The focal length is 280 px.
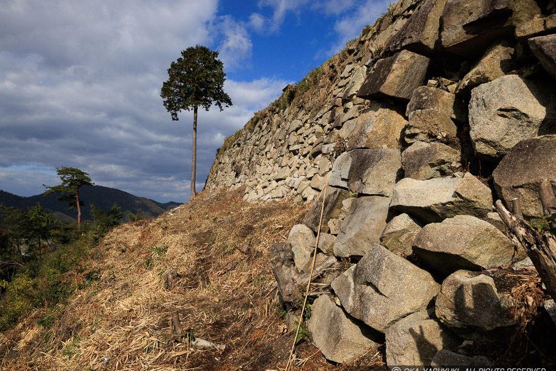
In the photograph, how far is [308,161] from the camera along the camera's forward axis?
9.00 meters

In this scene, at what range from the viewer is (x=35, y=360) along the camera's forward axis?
5.62 metres

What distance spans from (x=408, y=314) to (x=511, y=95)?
2.82m

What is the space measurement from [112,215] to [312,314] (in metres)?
16.4

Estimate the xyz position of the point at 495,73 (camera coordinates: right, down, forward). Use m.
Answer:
(2.90, -1.50, 3.86)

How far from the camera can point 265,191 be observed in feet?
36.5

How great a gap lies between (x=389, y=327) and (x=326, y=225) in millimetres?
2290

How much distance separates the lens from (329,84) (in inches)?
378

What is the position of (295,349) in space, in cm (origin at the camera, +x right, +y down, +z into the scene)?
(24, 232, 395)

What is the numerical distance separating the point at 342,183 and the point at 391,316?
2.81 m

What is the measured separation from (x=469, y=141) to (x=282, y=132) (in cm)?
869

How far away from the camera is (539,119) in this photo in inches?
128

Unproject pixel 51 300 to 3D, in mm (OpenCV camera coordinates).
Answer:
(-6347, 3219, 7538)

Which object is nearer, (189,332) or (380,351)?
(380,351)

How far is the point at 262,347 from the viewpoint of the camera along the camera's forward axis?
14.1 feet

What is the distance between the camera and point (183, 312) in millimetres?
5556

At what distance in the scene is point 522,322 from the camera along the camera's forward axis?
2.33m

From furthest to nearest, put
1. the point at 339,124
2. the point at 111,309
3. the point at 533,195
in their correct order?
the point at 339,124
the point at 111,309
the point at 533,195

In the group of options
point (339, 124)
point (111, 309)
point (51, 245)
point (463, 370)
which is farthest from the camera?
point (51, 245)

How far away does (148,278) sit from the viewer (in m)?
7.17

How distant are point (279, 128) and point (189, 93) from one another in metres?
11.7

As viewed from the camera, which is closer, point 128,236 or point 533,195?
point 533,195

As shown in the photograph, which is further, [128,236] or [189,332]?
[128,236]
